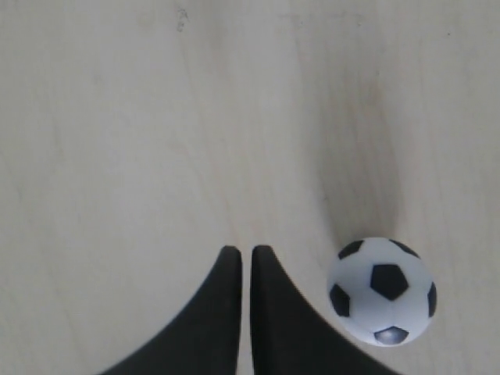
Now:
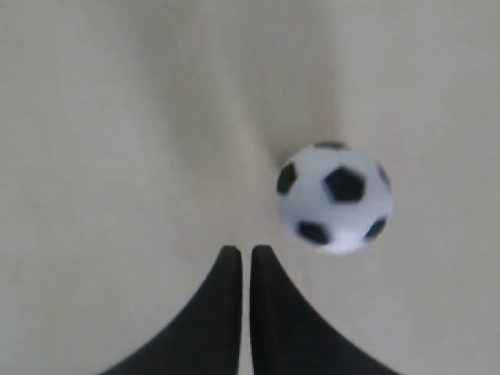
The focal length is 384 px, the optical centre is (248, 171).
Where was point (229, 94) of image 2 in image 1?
[415, 180]
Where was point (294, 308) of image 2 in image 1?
on the gripper
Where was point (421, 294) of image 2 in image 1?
out of view
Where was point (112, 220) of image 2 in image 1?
[293, 272]
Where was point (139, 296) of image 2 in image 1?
hidden
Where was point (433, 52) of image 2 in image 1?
out of view
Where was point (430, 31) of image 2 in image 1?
out of view
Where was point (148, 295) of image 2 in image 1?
hidden
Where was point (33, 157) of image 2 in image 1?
[242, 211]
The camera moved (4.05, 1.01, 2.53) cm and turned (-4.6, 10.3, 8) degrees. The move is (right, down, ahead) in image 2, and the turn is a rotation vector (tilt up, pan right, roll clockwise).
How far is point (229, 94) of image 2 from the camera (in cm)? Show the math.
In image 1: (415, 180)
Lens distortion: small
Corrected for the turn = (415, 180) rotated by (4.6, -10.3, -8) degrees = (336, 132)
Disparity in x = 336 − 229 = 107 px
Pixels from centre = 336 − 248 = 88 px
Depth = (focal length × move right − pixels from centre × move ahead) ÷ disparity = (384 × 4.05 − 88 × 2.53) ÷ 107 = (1555.2 − 222.64) ÷ 107 = 1332.56 ÷ 107 = 12.5 cm
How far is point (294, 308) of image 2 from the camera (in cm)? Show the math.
In image 1: it moves with the camera, so can't triangulate
Estimated depth ≈ 8.1 cm
